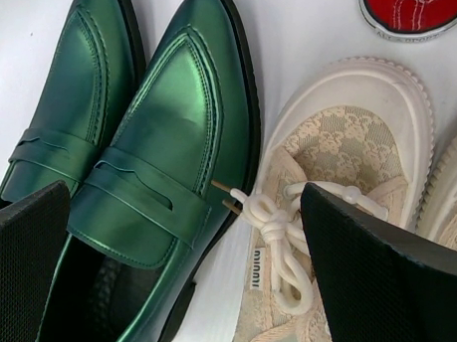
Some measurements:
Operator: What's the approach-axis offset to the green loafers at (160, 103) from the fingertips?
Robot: 108 mm
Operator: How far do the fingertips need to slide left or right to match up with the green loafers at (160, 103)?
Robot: Left by 18 mm
